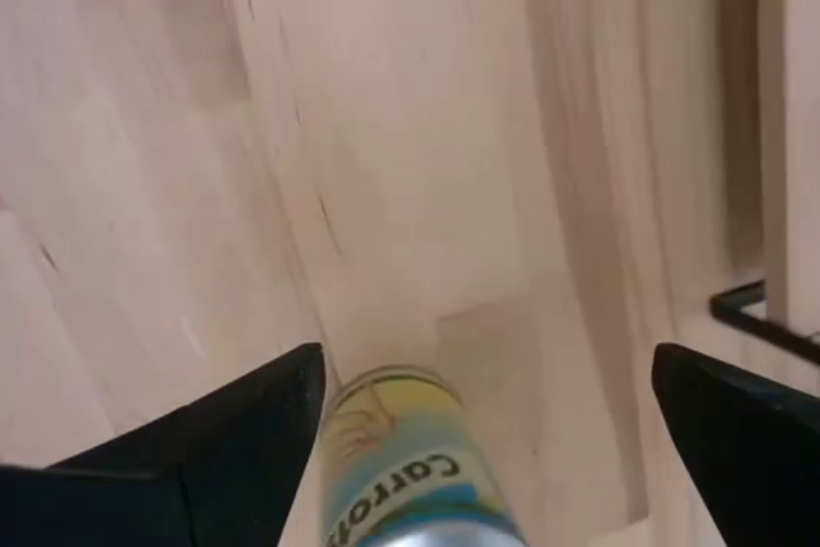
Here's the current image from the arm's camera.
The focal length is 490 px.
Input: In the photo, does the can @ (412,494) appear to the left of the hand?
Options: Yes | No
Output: Yes
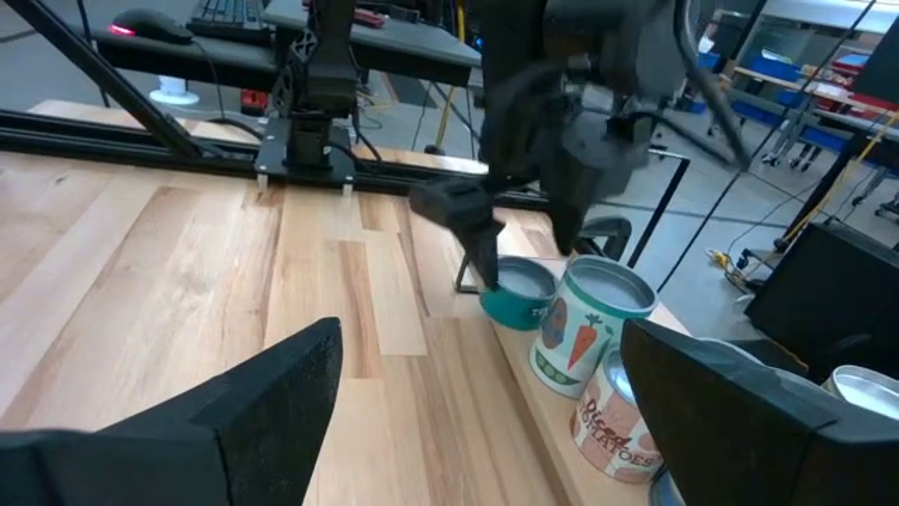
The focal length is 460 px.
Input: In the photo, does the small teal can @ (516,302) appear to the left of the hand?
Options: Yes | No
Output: No
